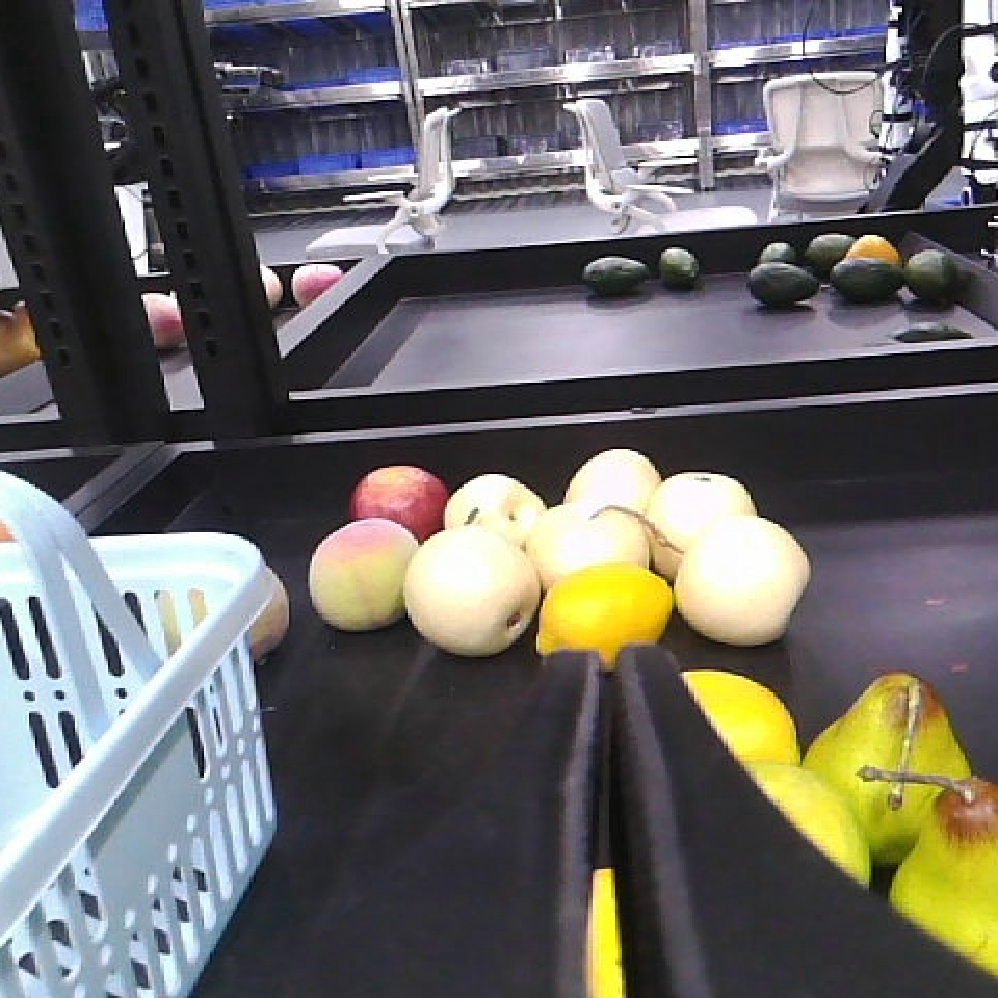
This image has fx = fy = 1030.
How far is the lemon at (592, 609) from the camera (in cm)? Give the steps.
Physical size ≈ 7.7 cm
Opposite edges: (544, 600), (667, 623)
Size in the image = √((667 - 544)² + (623 - 600)²) = 125 px
Distance = focal length × physical size / size in the image = 1030 × 7.7 / 125 = 63.4 cm
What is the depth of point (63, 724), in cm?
53.6
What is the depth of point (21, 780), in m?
0.541
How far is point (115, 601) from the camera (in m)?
0.368
